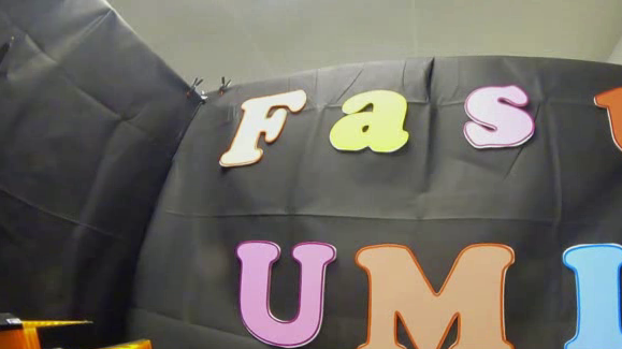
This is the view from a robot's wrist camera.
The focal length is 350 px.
Is the spot at pixel <158, 187> farther from the camera than the spot at pixel <299, 199>, or is it the other way around? Use a full sentence.

Of the spot at pixel <158, 187> and the spot at pixel <299, 199>, the more distant from the viewpoint is the spot at pixel <158, 187>.

Check: the spot at pixel <457, 190> nearer than 13 inches to camera?

No

Report the depth value at the spot at pixel <147, 78>. In inches, please. Use a full sentence.

Looking through the camera, the spot at pixel <147, 78> is about 51.2 inches away.

